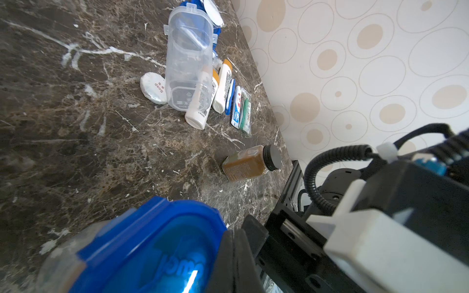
How long is a straight line from the fingertips to the round soap packet near (153, 87)? -> Measured at the fingertips, my distance to the round soap packet near (153, 87) is 22.8 cm.
How far forward until the jaws are level with the wrapped green toothbrush near (245, 111)? -> Measured along the approach axis, the fingertips are short of the wrapped green toothbrush near (245, 111) by 35.2 cm.
How far in front of the tool tip does the small brown jar near (250, 163) sit along the tool axis, ignoring sideways offset? -> For the fingertips to be even with the small brown jar near (250, 163), the arm must advance 18.3 cm.
How far apart sideways are the gripper tips and the wrapped green toothbrush near (245, 111), and in what direction? -> In the left-right direction, the wrapped green toothbrush near (245, 111) is displaced from the claw by 3.5 cm right.
What's the sideways correction so the jaws line up with the small brown jar near (250, 163)? -> Centering the tool tip on the small brown jar near (250, 163) calls for a sideways translation of 3.1 cm right.
